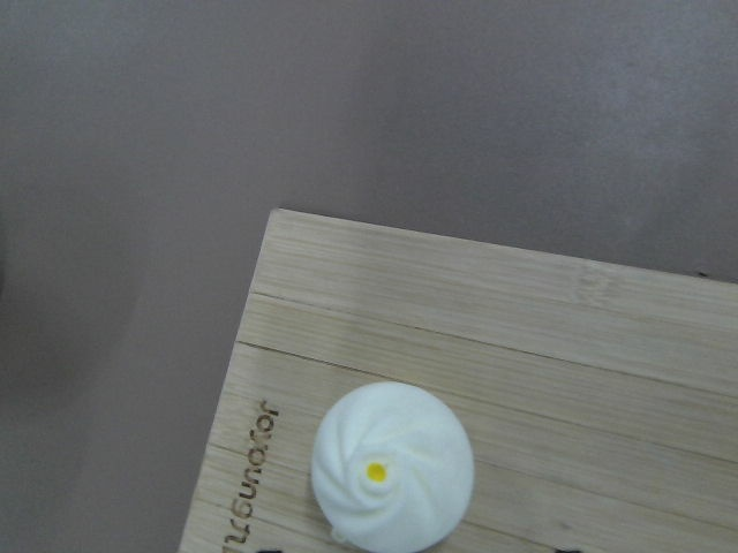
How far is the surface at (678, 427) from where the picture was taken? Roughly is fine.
About 19 centimeters

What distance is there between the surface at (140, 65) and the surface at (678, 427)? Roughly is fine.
About 32 centimeters

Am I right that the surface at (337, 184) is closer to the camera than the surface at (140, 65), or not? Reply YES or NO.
YES

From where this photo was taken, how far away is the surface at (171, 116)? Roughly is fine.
About 29 centimeters

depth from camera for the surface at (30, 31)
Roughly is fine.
About 32 centimeters

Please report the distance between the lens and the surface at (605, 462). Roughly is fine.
About 20 centimeters

